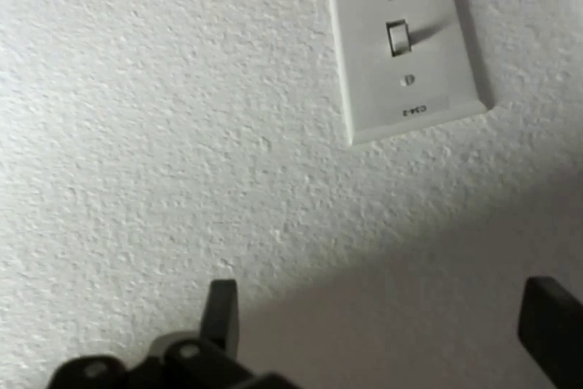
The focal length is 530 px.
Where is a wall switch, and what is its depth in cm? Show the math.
Location: (407, 63)
Edges: (338, 67), (480, 49)
Span in pixels = √((480 - 338)² + (67 - 49)²) = 143 px
Physical span ≈ 7.6 cm
Distance from the camera = focal length × physical span / span in pixels = 530 × 7.6 / 143 = 28.2 cm
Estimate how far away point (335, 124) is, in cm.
29.4
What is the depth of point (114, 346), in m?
0.288
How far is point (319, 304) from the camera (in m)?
0.259
